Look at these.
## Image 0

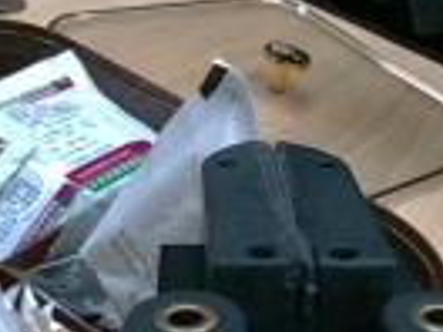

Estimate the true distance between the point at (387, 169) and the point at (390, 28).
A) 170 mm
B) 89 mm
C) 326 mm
C
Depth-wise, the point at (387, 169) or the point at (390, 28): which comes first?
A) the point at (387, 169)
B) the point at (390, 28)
A
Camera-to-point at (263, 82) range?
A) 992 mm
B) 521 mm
B
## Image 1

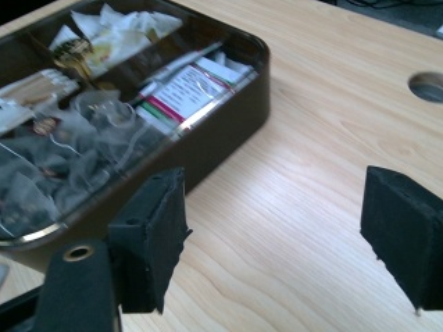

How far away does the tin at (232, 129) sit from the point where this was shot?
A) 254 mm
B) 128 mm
A
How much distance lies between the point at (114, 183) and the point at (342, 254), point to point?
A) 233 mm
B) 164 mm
B
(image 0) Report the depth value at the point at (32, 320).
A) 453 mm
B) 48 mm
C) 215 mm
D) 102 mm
C
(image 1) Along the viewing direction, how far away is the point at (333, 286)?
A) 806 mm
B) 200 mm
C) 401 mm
B
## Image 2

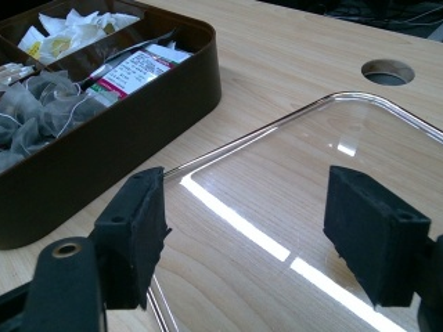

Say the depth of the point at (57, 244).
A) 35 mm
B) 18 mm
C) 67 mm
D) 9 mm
C
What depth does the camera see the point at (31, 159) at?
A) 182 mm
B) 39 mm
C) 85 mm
A
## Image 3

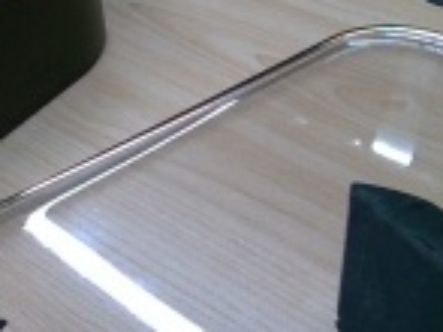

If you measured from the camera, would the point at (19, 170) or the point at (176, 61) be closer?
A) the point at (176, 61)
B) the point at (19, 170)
B
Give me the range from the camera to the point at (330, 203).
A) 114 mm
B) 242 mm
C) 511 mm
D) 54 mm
B
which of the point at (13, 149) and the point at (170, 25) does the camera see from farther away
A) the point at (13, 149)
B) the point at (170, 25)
B
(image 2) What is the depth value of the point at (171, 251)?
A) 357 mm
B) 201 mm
B
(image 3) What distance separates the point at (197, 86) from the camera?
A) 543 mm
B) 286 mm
B
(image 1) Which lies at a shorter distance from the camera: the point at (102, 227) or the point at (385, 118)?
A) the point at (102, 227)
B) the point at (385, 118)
A
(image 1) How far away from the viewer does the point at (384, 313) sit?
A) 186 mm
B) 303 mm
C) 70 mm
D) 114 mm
A
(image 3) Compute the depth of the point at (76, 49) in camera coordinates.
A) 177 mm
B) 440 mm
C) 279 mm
C
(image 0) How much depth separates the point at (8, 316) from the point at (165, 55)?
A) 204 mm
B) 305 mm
B
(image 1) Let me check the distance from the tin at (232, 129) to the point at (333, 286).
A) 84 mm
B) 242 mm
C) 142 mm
C
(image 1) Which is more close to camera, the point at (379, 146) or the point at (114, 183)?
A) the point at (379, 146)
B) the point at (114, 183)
B
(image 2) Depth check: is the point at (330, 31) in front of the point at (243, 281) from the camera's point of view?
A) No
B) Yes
A
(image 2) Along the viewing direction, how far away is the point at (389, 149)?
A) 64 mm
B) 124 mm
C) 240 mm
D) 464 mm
C
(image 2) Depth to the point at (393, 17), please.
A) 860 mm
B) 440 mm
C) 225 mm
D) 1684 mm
D
